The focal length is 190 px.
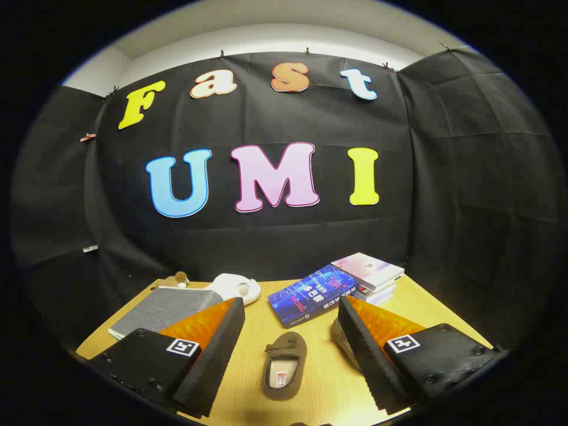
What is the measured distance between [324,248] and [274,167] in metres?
0.465

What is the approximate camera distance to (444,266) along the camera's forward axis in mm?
686

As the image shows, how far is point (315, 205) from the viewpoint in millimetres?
829

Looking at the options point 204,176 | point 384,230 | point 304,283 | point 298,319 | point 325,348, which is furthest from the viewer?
point 384,230

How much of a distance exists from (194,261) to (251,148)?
2.095 feet

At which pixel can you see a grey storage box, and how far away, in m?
(166,308), 0.335 m

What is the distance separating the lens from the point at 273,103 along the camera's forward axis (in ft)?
2.507

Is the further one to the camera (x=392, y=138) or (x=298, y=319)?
(x=392, y=138)

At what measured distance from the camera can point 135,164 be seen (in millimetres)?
738

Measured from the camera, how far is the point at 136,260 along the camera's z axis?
0.791 m

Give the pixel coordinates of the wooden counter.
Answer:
(323,378)

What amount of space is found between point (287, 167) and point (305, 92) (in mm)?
468

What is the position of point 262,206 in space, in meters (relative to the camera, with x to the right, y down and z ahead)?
(-0.088, -0.030, 0.811)

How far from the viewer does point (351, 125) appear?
0.799 meters

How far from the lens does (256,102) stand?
2.486 feet

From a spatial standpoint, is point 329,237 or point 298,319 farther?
point 329,237

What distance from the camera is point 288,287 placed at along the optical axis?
60.2 centimetres

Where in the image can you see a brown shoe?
[283, 365]

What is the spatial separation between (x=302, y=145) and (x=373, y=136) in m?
0.371

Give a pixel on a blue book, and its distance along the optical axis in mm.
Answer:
(312,296), 525 mm

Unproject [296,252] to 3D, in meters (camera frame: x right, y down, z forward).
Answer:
(0.053, 0.199, 0.840)
